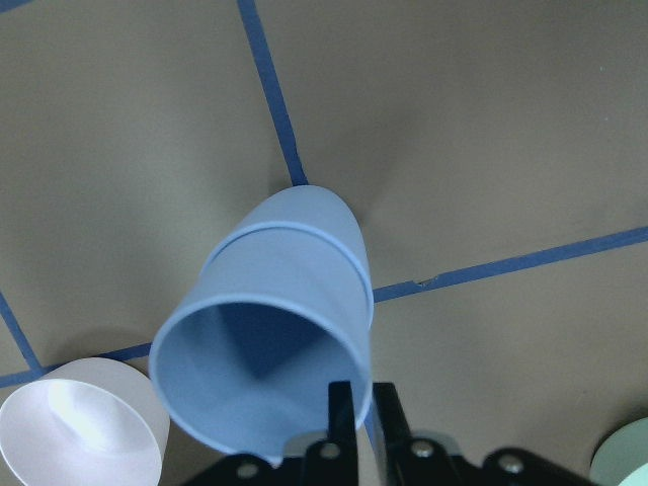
Work out how far pixel (569,157) is from the camera's viewpoint.
277 millimeters.
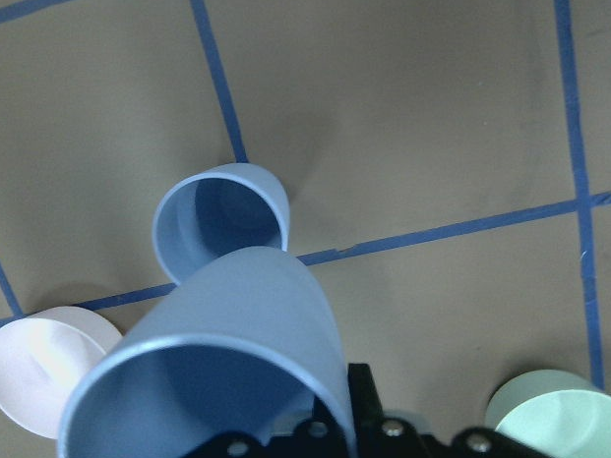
Work out how far pixel (397,19) is from the camera's viewpoint.
314 millimeters.
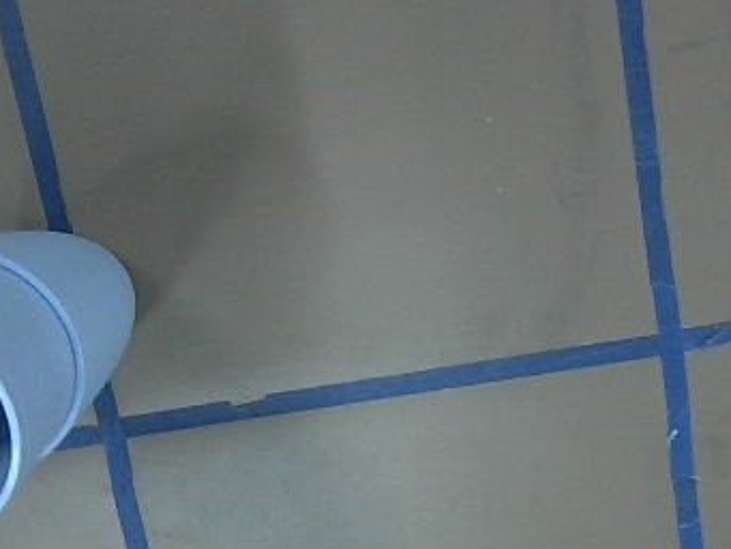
Work out how far pixel (631,541) is from the camera's viewpoint.
429 millimeters.
